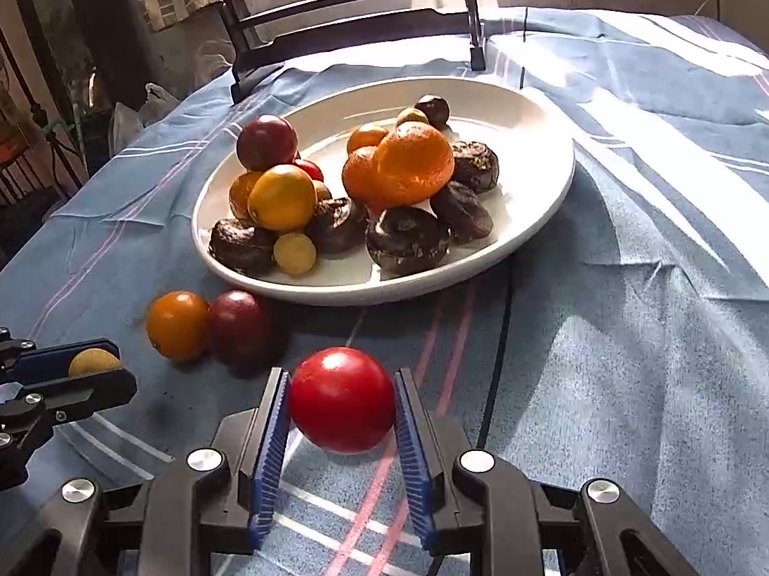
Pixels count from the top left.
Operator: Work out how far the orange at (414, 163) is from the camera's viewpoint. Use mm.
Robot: The depth is 206 millimeters.
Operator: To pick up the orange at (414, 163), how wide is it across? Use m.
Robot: Best guess: 0.040 meters.
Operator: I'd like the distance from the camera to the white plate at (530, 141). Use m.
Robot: Close to 0.265 meters.
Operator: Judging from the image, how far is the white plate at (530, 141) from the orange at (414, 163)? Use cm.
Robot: Straight line: 11.7 centimeters.
